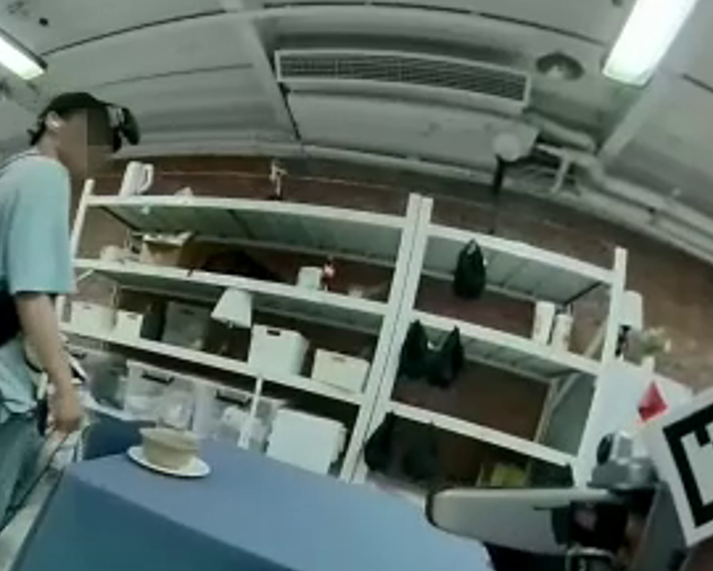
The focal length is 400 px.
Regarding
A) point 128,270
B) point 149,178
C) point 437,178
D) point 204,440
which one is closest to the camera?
point 204,440

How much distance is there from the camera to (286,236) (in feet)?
8.59

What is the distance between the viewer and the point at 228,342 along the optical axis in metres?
2.04

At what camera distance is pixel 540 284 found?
7.770 feet

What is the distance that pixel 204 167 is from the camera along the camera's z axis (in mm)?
3076

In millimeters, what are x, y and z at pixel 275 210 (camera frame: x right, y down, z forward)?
(-397, -399, 2158)

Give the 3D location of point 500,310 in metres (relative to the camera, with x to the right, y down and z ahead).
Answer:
(0.878, 0.122, 2.634)

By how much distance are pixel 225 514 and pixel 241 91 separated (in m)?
3.04

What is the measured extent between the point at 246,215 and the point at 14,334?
1.74 m

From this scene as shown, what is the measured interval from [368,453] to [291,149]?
83.04 inches

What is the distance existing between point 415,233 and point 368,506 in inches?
58.66

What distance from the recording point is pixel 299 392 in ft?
8.13

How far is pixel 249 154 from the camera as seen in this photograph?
3.08 meters

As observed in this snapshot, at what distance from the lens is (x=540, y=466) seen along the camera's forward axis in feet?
6.88

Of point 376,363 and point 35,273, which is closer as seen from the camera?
point 35,273

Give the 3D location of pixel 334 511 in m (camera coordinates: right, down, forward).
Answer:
(-0.017, 0.409, 0.678)

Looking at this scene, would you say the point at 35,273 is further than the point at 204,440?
No

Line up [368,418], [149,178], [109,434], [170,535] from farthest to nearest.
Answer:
1. [149,178]
2. [368,418]
3. [109,434]
4. [170,535]

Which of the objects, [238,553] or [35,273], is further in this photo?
[35,273]

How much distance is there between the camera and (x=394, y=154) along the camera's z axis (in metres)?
2.87

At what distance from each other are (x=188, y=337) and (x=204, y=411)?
1.519 feet

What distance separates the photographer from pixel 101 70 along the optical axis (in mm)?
2588

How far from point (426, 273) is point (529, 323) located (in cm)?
68.8
